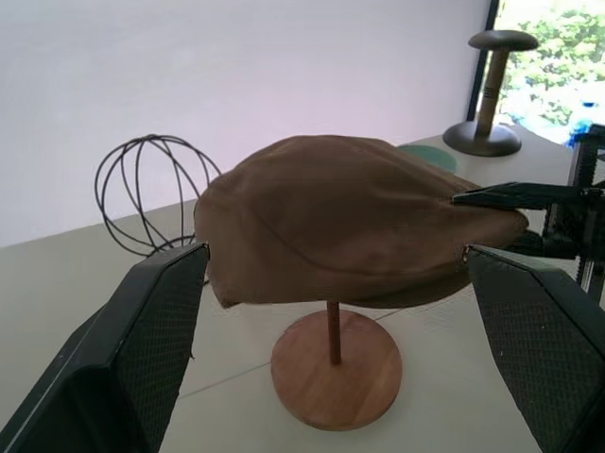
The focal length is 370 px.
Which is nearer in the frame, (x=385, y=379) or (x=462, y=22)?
(x=385, y=379)

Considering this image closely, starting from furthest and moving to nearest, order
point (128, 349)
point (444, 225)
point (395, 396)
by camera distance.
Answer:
point (395, 396) → point (444, 225) → point (128, 349)

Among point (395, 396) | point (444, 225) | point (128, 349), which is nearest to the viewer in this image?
point (128, 349)

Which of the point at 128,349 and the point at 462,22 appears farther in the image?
the point at 462,22

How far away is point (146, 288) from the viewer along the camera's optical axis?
71 mm

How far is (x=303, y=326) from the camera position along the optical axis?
0.439 meters

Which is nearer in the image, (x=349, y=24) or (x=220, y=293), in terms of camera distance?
(x=220, y=293)

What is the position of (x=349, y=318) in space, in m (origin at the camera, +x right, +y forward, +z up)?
(0.057, 0.447, -0.109)

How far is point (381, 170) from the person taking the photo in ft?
0.804

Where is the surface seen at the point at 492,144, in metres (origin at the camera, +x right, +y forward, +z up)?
(0.392, 0.755, 0.171)

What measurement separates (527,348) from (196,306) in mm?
76

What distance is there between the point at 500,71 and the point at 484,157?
6.54 inches

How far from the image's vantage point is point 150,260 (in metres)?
0.083

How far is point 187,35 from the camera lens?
26.29 inches

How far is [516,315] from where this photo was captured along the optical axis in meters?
0.081

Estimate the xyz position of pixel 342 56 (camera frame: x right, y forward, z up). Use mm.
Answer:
(92, 825, 385)

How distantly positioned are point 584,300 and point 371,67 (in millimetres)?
901

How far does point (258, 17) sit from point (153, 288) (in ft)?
2.464

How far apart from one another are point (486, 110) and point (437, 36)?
26.8cm

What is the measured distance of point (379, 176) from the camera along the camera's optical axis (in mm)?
242

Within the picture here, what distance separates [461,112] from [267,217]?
1.026 metres

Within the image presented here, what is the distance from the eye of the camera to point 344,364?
0.397m

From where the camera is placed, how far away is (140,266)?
79 millimetres
